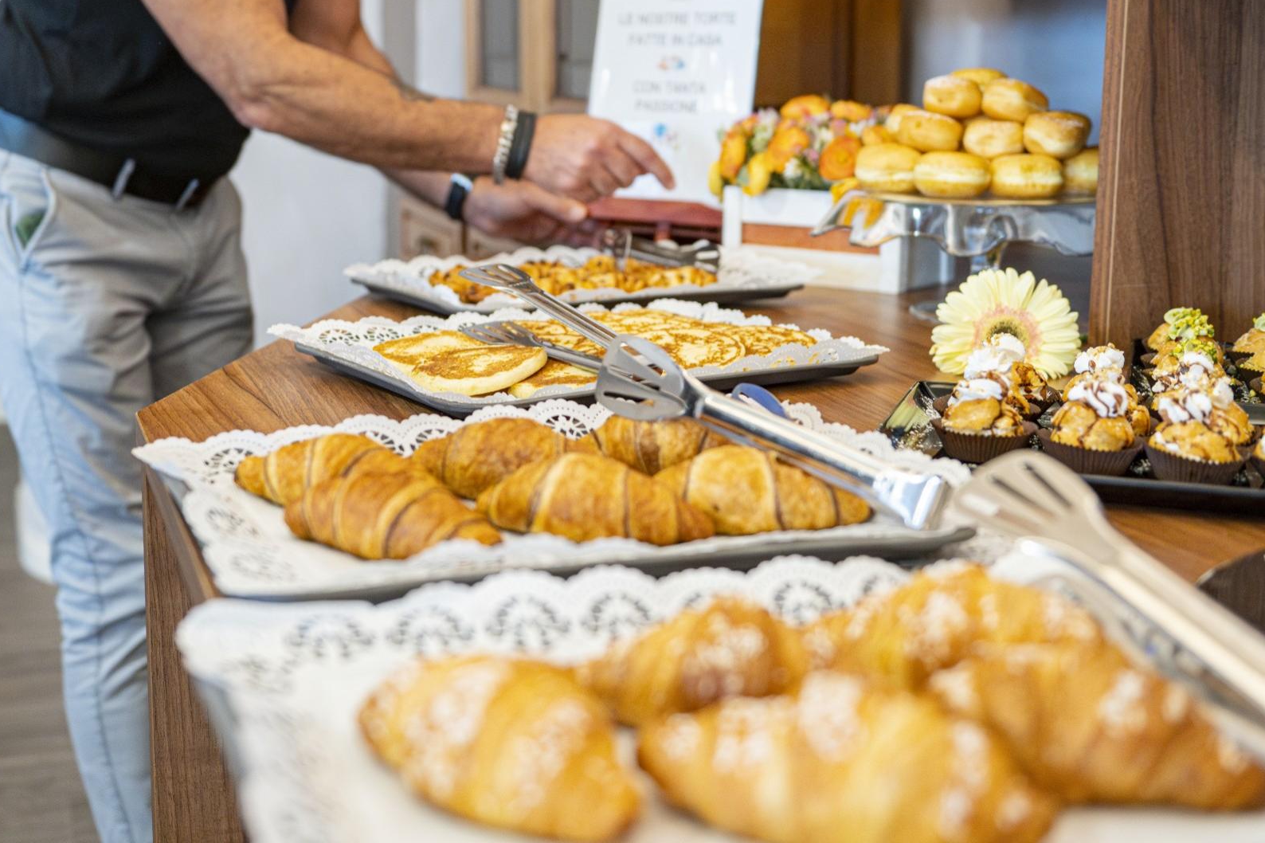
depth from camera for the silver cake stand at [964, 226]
In this image, the depth of the silver cake stand at [964, 226] is roughly 1.772 meters.
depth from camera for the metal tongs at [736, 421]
In this image, the depth of the metal tongs at [736, 421] is roughly 1.083 meters.
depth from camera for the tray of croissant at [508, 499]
In this image, the depth of the tray of croissant at [508, 499] is roughly 1.062 meters.
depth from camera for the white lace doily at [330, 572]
In this image, the depth of the white lace doily at [330, 572] is roughly 1.004 meters.
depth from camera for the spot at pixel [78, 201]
In this image, the depth of the spot at pixel [78, 201] is roughly 2.012 meters.
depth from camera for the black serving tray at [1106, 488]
In this image, the depth of the black serving tray at [1106, 488] is roughly 1.138 meters.
